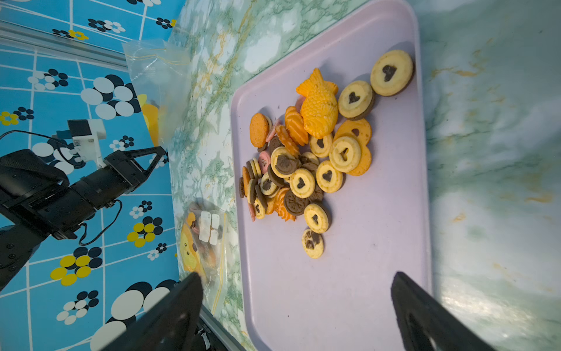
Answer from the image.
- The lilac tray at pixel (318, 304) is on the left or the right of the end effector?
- right
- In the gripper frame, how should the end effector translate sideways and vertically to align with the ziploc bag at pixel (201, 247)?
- 186mm to the left, then 221mm down
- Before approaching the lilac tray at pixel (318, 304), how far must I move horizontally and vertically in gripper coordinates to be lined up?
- 30mm to the right, then 135mm down
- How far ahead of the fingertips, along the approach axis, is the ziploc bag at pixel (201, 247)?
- 229mm
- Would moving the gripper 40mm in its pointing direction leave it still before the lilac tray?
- yep
